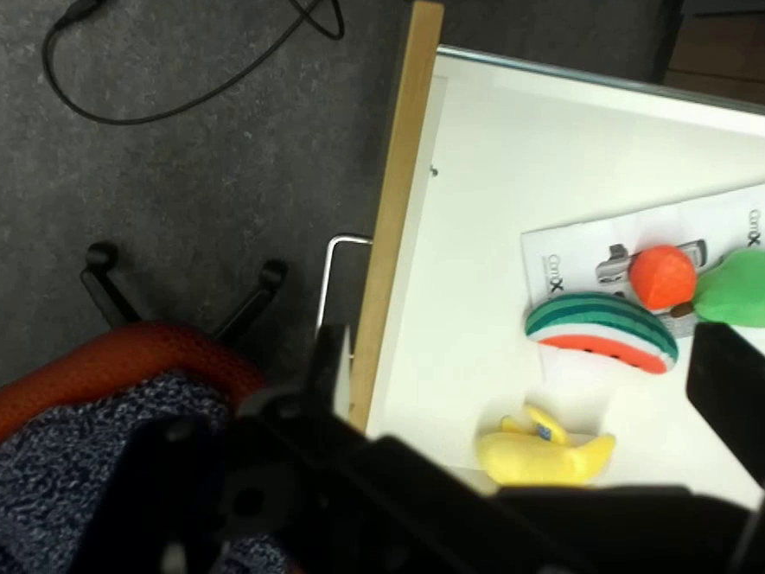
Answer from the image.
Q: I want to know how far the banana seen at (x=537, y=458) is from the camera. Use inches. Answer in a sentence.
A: The camera sees the banana seen at (x=537, y=458) at a depth of 22.6 inches.
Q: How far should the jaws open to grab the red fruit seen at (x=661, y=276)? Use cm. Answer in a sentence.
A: The red fruit seen at (x=661, y=276) is roughly 5.1 centimetres across.
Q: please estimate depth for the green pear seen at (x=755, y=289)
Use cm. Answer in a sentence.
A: Looking through the camera, the green pear seen at (x=755, y=289) is about 50.3 centimetres away.
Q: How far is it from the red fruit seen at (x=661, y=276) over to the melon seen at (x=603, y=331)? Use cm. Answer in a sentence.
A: A straight line from the red fruit seen at (x=661, y=276) to the melon seen at (x=603, y=331) would be 6.3 centimetres long.
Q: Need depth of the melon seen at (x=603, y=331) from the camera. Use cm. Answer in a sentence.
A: From where the picture was taken, the melon seen at (x=603, y=331) is about 51.2 centimetres away.
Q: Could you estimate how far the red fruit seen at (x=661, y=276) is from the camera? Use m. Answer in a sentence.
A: From the lens, the red fruit seen at (x=661, y=276) is about 0.507 metres away.
